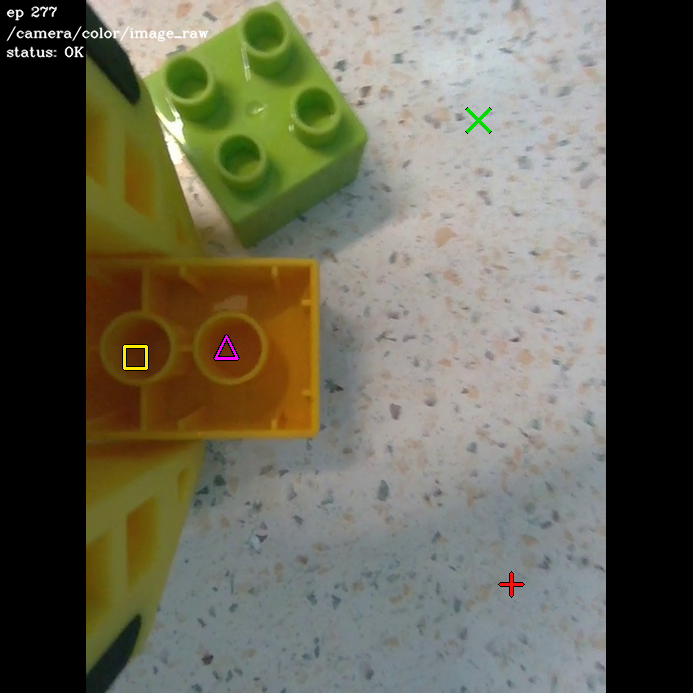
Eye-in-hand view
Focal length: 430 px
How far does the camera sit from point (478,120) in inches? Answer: Approx. 4.0 inches
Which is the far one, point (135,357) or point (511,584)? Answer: Point (511,584)
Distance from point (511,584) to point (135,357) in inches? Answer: Approx. 3.9 inches
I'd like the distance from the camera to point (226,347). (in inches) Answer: Approx. 3.3 inches
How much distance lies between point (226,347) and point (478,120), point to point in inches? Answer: Approx. 3.2 inches
